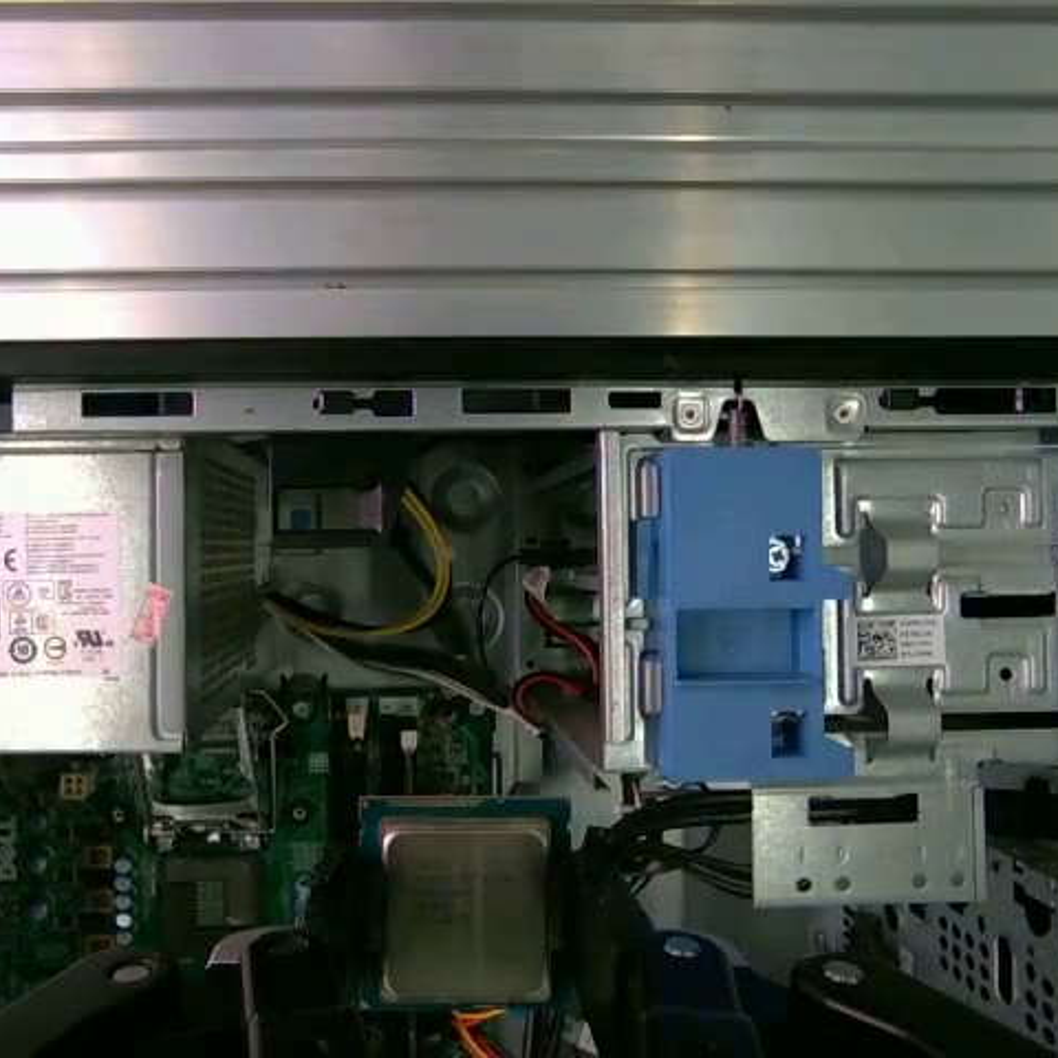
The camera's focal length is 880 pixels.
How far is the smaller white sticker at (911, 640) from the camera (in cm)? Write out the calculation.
Real span: about 2.3 cm
Endpoints: (856, 642), (945, 639)
Span in the image = sqrt((945 - 856)^2 + (642 - 639)^2) = 89 px
Distance = focal length * real span / span in the image = 880 * 2.3 / 89 = 22.7 cm
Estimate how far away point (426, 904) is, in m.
0.149
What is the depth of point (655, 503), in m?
0.216
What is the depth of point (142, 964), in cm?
10.4
